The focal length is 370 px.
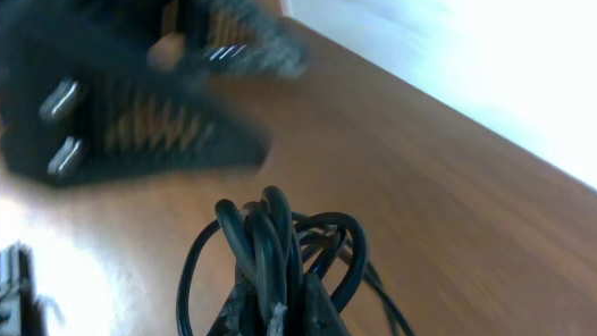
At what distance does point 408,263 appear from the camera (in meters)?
0.486

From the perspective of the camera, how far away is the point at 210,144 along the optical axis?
11.9cm

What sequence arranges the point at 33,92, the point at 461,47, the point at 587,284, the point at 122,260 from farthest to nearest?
the point at 461,47, the point at 122,260, the point at 587,284, the point at 33,92

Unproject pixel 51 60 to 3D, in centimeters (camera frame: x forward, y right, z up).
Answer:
(9.4, -6.5, 2.8)

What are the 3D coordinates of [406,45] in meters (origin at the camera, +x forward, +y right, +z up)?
(0.698, 0.205, 0.232)

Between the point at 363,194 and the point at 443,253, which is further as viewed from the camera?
the point at 363,194

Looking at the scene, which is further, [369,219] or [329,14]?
[329,14]

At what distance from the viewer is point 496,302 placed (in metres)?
0.438

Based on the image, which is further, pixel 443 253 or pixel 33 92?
pixel 443 253

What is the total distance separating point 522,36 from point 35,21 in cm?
57.1

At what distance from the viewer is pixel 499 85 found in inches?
22.31

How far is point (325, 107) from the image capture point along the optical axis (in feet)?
2.406

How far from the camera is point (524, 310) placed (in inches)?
16.83

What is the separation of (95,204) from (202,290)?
0.286 meters

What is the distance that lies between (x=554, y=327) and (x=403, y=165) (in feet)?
0.930

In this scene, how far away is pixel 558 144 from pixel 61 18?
0.618 metres

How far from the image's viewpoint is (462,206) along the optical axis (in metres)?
0.533

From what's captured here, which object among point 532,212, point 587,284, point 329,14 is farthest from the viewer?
point 329,14

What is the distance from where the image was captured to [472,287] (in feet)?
1.488

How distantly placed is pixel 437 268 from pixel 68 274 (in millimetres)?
533

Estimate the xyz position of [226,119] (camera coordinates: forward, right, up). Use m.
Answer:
(0.113, -0.022, 0.015)

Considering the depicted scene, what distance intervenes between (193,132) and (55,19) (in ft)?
0.154

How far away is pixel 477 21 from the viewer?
1.794 ft
